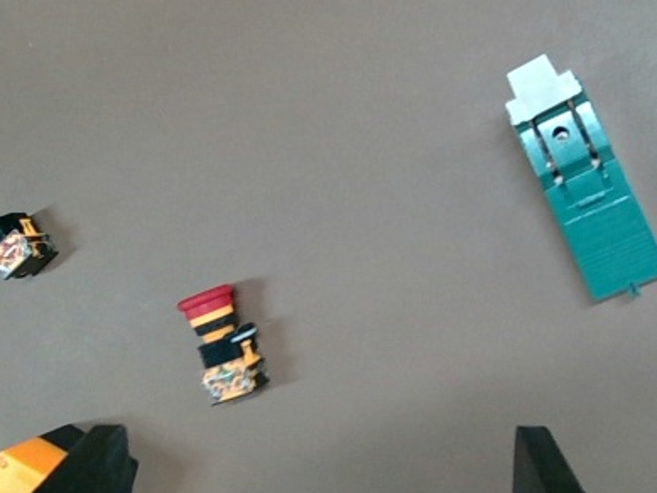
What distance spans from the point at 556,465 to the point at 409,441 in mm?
311

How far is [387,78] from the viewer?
42.0cm

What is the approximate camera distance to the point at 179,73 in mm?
477

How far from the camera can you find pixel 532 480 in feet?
0.432

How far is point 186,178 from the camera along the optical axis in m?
0.479

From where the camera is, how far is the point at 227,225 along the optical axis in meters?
0.468

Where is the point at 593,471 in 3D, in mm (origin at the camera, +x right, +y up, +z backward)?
(159, -135, -384)

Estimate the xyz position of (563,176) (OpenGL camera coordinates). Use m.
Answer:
(0.128, 0.038, -0.347)

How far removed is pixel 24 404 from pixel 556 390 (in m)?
0.413

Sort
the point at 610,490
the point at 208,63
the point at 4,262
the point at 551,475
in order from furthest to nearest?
1. the point at 4,262
2. the point at 208,63
3. the point at 610,490
4. the point at 551,475

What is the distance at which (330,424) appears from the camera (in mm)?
447

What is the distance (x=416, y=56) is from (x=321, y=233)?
131 mm

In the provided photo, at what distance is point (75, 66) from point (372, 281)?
11.30 inches

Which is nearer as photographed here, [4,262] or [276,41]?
[276,41]

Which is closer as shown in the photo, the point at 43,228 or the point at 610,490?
the point at 610,490

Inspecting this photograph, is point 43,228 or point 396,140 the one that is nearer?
point 396,140

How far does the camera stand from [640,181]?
365 mm

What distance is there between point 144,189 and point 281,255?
0.121 metres

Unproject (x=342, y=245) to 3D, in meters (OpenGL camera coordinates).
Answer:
(0.010, 0.001, -0.437)

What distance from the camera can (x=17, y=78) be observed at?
1.747ft

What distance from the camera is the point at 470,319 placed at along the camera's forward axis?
408mm

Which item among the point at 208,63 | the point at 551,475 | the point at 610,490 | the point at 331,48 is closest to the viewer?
the point at 551,475

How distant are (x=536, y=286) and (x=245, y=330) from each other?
194 millimetres
